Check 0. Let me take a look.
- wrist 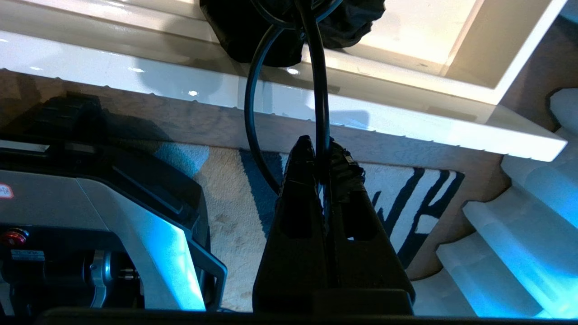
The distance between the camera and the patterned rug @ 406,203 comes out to 80.5 centimetres.
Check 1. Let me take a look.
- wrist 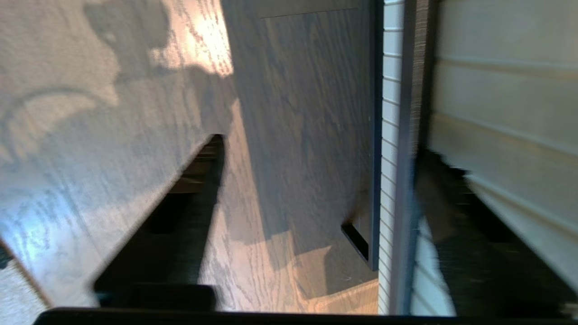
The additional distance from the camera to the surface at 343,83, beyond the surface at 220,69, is 5.4 centimetres.
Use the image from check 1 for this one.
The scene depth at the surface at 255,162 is 41.0 centimetres.
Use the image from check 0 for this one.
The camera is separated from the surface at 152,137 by 61.3 centimetres.
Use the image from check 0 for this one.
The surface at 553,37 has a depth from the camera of 61.4 centimetres.
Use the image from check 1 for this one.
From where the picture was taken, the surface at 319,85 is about 39.4 centimetres away.
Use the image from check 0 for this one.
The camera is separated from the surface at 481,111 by 21.4 centimetres.
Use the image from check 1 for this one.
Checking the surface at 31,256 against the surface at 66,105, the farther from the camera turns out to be the surface at 31,256.
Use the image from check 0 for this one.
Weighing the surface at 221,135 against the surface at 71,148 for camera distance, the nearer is the surface at 71,148.
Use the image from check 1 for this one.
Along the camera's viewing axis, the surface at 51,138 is 32.5 centimetres out.
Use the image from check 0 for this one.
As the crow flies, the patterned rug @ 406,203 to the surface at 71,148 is 75.6 centimetres.
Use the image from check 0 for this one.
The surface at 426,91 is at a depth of 22.5 centimetres.
